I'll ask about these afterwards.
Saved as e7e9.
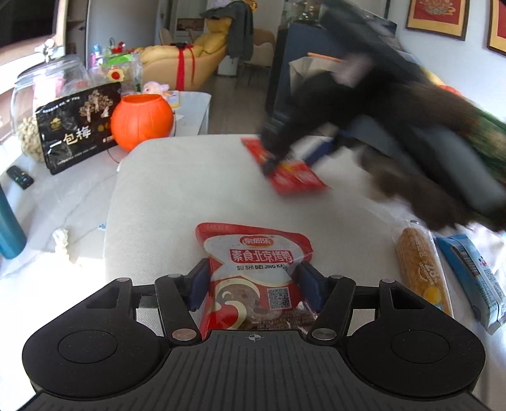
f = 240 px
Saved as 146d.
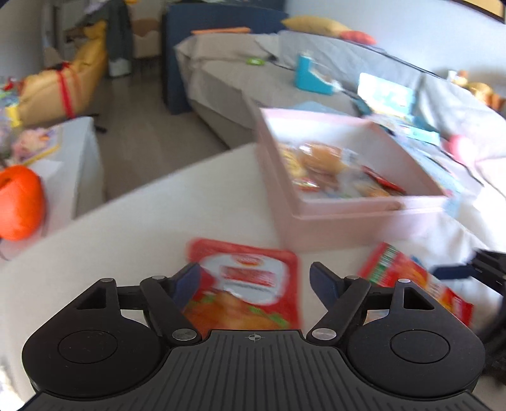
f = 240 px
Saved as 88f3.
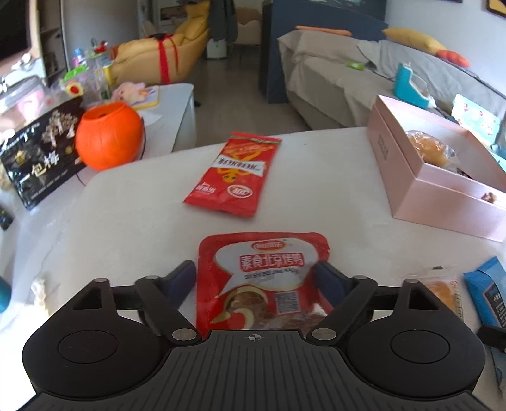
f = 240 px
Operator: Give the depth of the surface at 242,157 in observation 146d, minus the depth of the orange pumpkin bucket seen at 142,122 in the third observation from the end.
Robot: -9.9 centimetres.
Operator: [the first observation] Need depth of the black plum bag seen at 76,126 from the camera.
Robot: About 40.5 centimetres.
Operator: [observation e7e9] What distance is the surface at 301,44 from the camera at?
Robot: About 144.9 centimetres.
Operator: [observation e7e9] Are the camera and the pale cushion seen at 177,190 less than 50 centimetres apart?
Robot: Yes.
